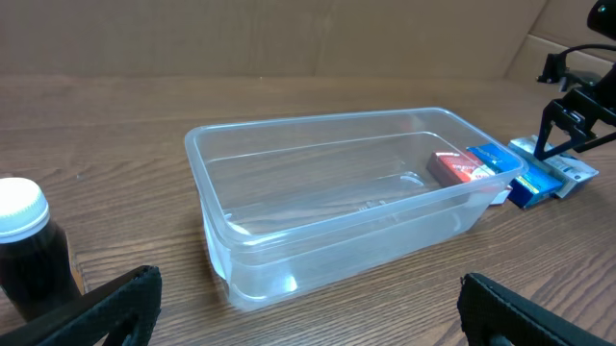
Q1. Give the along-axis distance from the fingertip plane to the white cap at pixel x=24, y=207.
A1. Roughly 0.062 meters

Q2. Can you see if the container at pixel x=325, y=202 is left of the fingertips?
A2. No

Q3. How far do I shift left or right to line up with the white cap at pixel x=24, y=207?
A3. 0.143 meters to the left

Q4. What's the approach-axis offset to the container at pixel x=325, y=202 from the fingertips?
A4. Roughly 0.241 meters

